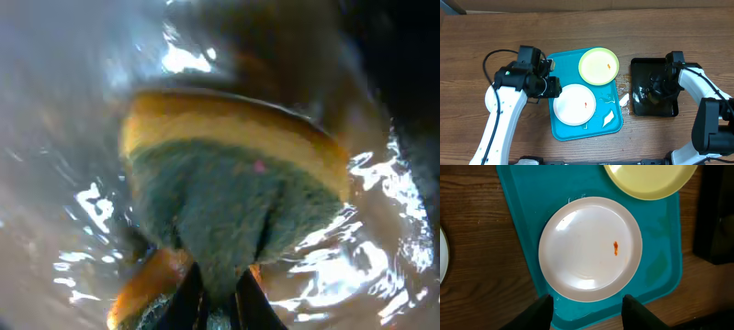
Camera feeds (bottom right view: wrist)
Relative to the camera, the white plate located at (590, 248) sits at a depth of 271 millimetres.
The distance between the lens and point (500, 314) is 258 millimetres.
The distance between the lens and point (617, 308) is 312 millimetres.
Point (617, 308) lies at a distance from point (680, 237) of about 199 millimetres.
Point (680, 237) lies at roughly 313 millimetres from the camera.
